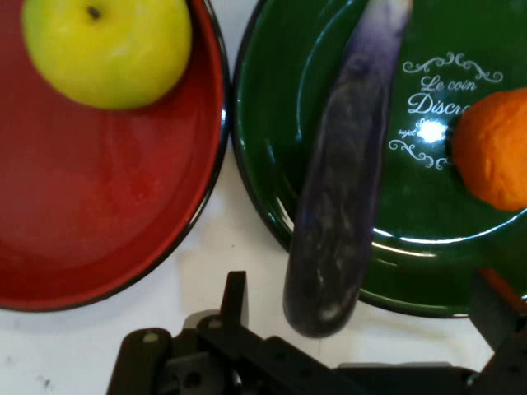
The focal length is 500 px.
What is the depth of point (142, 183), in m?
0.318
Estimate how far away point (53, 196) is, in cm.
32.7
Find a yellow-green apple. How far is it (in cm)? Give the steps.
Position in the image: (106, 50)
Edge pixels: (29, 55), (189, 55)
Span in pixels = 189 - 29 = 160 px
Physical span ~ 8.0 cm
Distance from the camera = focal length * physical span / span in pixels = 500 * 8.0 / 160 = 25.0 cm
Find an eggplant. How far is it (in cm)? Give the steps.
Position in the image: (337, 180)
Edge pixels: (309, 160), (380, 172)
Span in pixels = sqrt((380 - 309)**2 + (172 - 160)**2) = 72 px
Physical span ~ 3.5 cm
Distance from the camera = focal length * physical span / span in pixels = 500 * 3.5 / 72 = 24.3 cm
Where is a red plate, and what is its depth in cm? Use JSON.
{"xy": [99, 214], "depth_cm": 32.3}
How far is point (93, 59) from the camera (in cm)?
24.5
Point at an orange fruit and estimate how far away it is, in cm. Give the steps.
Position in the image: (494, 149)
Edge pixels: (489, 95), (489, 204)
Span in pixels = 204 - 95 = 109 px
Physical span ~ 5.7 cm
Distance from the camera = focal length * physical span / span in pixels = 500 * 5.7 / 109 = 26.1 cm
